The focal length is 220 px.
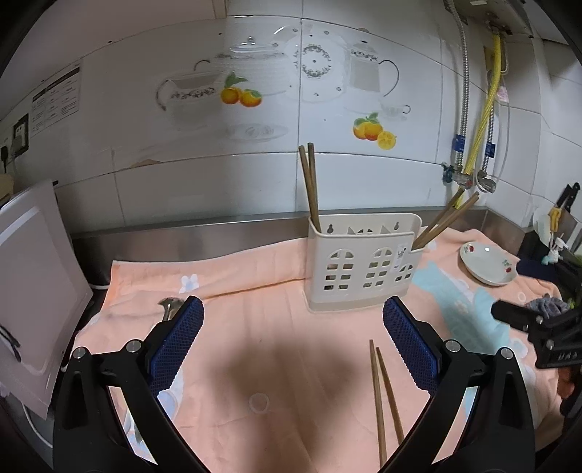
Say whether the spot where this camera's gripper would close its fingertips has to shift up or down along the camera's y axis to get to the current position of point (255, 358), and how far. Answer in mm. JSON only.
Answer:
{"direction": "down", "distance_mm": 127}

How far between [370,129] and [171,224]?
394mm

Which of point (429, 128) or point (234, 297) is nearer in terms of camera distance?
point (234, 297)

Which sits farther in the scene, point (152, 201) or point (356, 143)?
point (356, 143)

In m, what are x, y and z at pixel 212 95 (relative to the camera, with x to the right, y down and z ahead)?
(-0.124, -0.215, 0.280)

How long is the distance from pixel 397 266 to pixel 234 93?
367 mm

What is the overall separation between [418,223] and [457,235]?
0.261 m

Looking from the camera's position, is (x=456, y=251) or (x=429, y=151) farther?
(x=456, y=251)

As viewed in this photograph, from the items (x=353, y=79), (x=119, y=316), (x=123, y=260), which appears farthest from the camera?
(x=123, y=260)

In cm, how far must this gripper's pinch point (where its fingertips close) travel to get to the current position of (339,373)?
19.1

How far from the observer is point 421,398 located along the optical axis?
0.630 feet

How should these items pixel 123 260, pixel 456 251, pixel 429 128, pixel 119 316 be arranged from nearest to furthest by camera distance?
pixel 119 316 → pixel 123 260 → pixel 429 128 → pixel 456 251

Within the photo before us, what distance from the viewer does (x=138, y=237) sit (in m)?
0.328

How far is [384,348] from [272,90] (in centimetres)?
42.4

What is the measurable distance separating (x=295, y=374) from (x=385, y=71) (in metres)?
0.513

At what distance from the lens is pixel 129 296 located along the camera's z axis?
0.306 metres

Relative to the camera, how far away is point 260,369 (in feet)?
0.805

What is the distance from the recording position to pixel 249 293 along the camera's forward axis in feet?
1.213

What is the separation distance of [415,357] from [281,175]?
13.49 inches

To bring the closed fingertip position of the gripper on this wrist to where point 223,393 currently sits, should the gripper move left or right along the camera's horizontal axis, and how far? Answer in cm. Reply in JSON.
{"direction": "left", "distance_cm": 8.2}

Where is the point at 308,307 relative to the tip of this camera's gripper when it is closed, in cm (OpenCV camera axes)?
(2.5, 8.2, 21.9)

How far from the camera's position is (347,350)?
0.275 metres

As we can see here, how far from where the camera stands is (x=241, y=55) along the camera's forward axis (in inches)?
10.10

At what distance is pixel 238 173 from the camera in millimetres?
352

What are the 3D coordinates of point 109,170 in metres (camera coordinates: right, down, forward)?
(-0.323, -0.113, 0.284)

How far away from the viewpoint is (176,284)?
1.182ft

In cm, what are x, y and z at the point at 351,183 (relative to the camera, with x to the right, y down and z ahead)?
(11.0, -9.7, 40.5)
